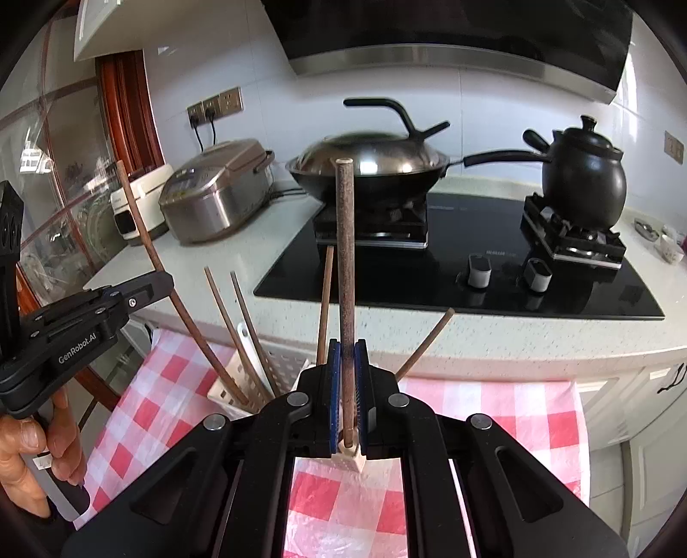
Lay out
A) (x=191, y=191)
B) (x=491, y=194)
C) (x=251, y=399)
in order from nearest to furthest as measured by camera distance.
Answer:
1. (x=251, y=399)
2. (x=191, y=191)
3. (x=491, y=194)

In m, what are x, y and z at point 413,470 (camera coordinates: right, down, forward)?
(0.016, 0.045, 0.050)

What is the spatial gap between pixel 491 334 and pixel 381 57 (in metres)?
0.66

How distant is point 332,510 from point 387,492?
7.0 centimetres

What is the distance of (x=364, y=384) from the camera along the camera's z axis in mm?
88

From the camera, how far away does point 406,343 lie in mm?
310

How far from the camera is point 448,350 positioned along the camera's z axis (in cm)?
29.2

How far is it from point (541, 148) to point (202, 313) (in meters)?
0.77

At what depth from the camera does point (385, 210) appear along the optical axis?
462mm

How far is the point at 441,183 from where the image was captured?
27.51 inches

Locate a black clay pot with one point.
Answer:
[584,185]

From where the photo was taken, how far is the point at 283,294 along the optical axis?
0.41 m

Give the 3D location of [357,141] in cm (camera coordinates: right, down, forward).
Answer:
(2.1, -23.4, 39.2)

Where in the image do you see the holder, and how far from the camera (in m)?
[275,369], 0.284 m

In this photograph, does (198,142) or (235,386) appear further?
(198,142)

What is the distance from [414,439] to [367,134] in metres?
0.47

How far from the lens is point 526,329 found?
11.45 inches

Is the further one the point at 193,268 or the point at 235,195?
the point at 235,195

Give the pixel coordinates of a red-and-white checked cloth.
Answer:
(494, 412)

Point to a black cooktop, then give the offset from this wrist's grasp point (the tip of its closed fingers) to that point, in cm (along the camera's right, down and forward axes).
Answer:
[451, 275], offset (16.6, -5.0, 26.5)

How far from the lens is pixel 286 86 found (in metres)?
0.63
